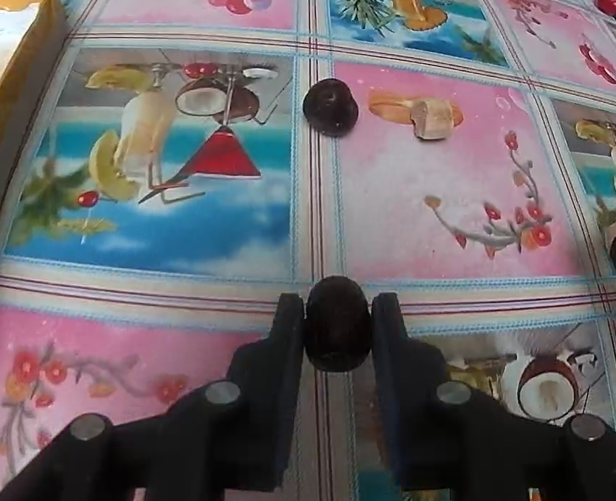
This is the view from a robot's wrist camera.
- In three-dimensional space, how far apart are point [509, 254] and point [436, 31]?
[a] 16.1 cm
[b] 27.7 cm
[c] 81.7 cm
[d] 47.5 cm
- [a]
- In three-dimensional space, how far apart are point [217, 222] and point [196, 349]?
[a] 7.9 cm
[b] 5.2 cm
- [b]
- In three-dimensional space, how far apart are point [88, 81] and point [415, 248]?
[a] 44.7 cm
[b] 70.3 cm
[c] 28.4 cm
[d] 18.1 cm
- [d]
- Tell me how far into the scene point [88, 81] sits, measured from the camera.
[a] 11.7 cm
[b] 19.8 cm
[c] 7.0 cm
- [b]
- Is point [196, 349] less than 6 cm from the camera?
[a] No
[b] Yes
- [a]
